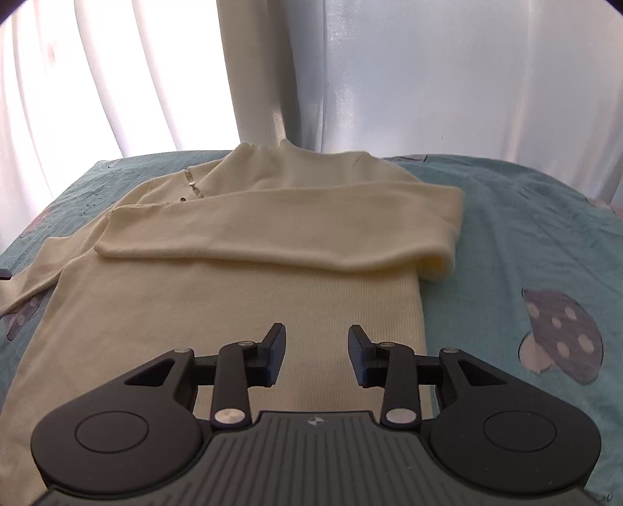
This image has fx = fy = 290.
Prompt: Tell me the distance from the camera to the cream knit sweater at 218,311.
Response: 0.199 m

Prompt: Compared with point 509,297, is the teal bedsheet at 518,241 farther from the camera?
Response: yep

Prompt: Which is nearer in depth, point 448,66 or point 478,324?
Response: point 478,324

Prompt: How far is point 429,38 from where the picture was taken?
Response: 0.296 m

